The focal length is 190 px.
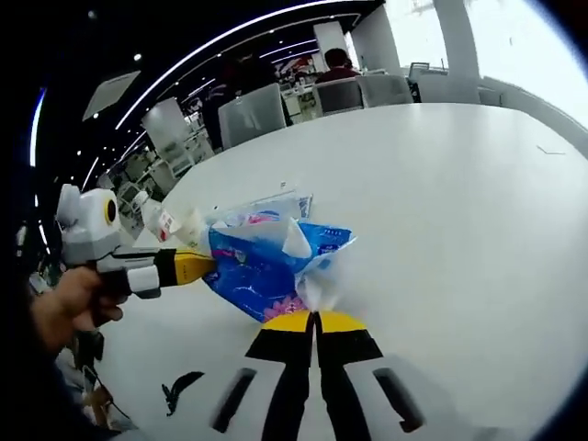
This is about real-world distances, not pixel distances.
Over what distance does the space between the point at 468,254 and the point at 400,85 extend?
5.174ft

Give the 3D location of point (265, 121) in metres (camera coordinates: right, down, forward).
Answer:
(-0.247, -0.566, 0.946)

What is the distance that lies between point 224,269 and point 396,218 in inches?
10.02

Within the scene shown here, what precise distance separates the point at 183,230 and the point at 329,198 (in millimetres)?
291

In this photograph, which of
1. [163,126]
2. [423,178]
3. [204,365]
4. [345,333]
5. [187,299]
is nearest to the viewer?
[345,333]

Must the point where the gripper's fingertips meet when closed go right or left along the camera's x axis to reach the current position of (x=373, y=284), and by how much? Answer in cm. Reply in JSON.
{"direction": "right", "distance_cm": 6.7}

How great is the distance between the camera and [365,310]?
20.5 cm

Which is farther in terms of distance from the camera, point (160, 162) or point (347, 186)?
point (160, 162)

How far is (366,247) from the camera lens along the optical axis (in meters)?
0.268

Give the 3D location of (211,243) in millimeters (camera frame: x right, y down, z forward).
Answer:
(-100, 19, 178)

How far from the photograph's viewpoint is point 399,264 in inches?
9.20

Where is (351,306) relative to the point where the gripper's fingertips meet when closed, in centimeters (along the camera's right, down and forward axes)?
(3.7, 4.3, 8.7)

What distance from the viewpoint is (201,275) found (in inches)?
6.57

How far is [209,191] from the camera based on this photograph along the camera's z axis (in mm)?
596

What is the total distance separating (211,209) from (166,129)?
216.17 inches

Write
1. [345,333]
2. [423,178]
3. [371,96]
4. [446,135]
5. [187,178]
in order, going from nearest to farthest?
[345,333], [423,178], [446,135], [187,178], [371,96]

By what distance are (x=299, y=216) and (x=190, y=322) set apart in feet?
0.901

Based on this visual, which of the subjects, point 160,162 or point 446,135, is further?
point 160,162

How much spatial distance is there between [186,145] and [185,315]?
3214mm

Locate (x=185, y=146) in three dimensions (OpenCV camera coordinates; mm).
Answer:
(-2021, -1252, 2462)

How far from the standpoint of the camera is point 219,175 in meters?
0.686

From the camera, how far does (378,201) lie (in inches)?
12.84

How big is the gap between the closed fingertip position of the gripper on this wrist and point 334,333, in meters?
0.045

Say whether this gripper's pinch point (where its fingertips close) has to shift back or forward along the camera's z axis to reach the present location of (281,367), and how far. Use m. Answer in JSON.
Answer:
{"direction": "back", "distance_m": 0.070}

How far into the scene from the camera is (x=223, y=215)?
1.465 ft

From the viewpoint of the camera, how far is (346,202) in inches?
13.70

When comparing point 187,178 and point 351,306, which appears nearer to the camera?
point 351,306
